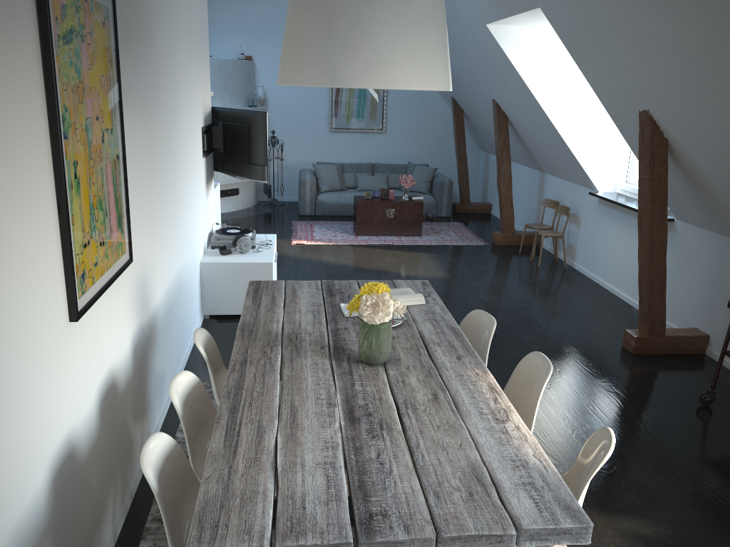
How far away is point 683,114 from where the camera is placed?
161 inches

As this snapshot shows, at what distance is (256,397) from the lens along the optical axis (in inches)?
96.9

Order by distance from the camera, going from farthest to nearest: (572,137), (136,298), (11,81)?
1. (572,137)
2. (136,298)
3. (11,81)

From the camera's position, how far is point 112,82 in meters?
2.66

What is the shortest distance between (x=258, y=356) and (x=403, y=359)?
650 mm

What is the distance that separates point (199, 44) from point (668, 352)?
15.0ft

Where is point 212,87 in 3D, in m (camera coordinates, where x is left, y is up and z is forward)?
(2.26, 2.76, 9.36)

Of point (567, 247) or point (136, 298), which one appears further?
point (567, 247)

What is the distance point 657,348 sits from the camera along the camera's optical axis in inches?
196

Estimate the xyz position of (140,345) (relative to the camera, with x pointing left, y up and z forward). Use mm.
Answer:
(1157, -372, 3251)

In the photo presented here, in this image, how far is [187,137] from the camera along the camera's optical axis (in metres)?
4.66

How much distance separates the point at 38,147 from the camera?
6.45 feet

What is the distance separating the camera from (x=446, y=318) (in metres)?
3.39

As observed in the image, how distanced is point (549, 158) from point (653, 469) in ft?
16.0

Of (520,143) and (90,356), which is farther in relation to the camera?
(520,143)

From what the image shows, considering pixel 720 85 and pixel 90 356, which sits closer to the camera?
pixel 90 356

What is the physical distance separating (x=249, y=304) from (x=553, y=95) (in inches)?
174

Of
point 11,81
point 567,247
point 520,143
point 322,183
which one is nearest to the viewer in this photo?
point 11,81

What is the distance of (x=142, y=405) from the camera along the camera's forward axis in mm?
3314

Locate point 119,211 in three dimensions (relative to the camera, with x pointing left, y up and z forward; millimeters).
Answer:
(1078, 271, 2776)

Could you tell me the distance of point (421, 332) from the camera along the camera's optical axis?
3174 mm

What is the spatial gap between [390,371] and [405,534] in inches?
40.5

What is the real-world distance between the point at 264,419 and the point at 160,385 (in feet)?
5.53
